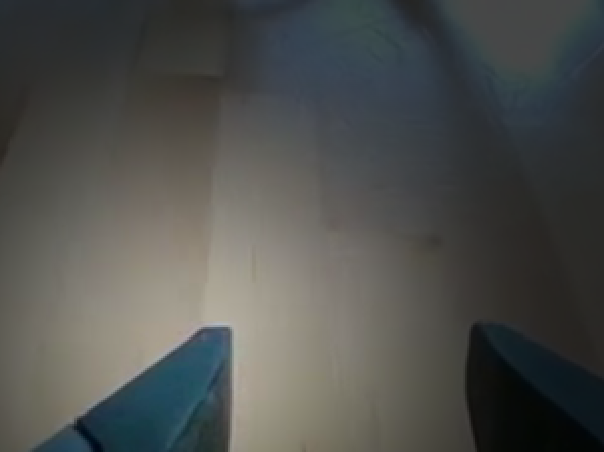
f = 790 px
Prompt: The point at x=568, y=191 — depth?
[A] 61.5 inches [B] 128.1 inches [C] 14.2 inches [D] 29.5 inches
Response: C

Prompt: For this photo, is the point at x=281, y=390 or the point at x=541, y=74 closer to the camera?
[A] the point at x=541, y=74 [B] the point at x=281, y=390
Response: B

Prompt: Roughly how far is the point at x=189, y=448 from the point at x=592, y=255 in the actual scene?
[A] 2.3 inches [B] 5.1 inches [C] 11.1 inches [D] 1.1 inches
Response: C

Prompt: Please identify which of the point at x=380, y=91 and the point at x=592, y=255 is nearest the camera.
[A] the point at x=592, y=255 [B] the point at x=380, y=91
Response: A

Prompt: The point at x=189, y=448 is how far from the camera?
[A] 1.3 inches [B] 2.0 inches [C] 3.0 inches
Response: C

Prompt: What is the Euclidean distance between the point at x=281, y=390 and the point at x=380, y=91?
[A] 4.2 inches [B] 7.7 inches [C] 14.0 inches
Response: B

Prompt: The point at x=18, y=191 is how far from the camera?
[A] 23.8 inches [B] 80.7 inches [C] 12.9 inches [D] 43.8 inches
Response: C

